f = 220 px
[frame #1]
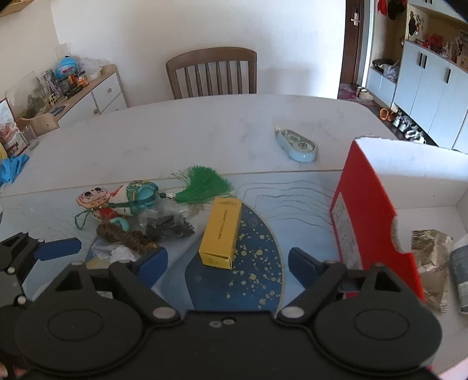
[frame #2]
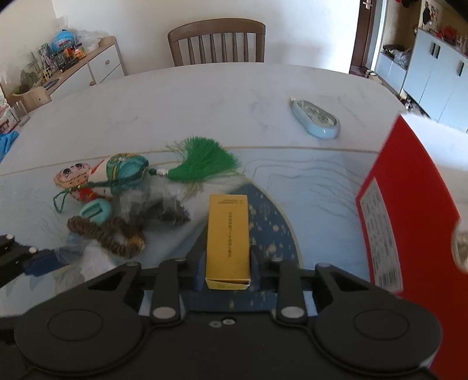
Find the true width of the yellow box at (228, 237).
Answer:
About 27 millimetres
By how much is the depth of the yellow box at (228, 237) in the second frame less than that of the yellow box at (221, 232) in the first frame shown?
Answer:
75 millimetres
